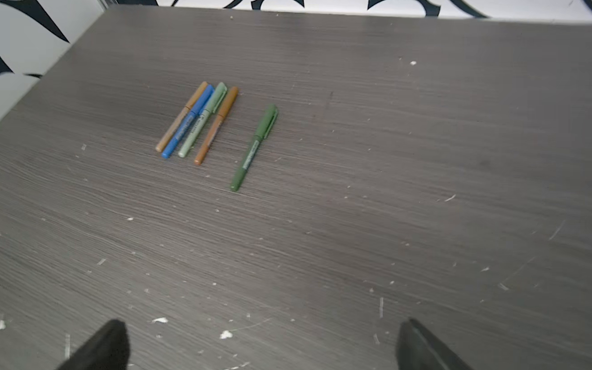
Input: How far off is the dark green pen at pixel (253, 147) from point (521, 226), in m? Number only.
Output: 0.308
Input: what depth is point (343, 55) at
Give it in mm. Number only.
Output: 490
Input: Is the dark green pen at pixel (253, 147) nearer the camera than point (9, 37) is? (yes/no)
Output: Yes.
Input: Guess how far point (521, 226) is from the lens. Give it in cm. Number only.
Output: 33.3
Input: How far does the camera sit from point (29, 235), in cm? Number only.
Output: 38.9
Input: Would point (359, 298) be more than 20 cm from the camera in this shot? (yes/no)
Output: Yes.
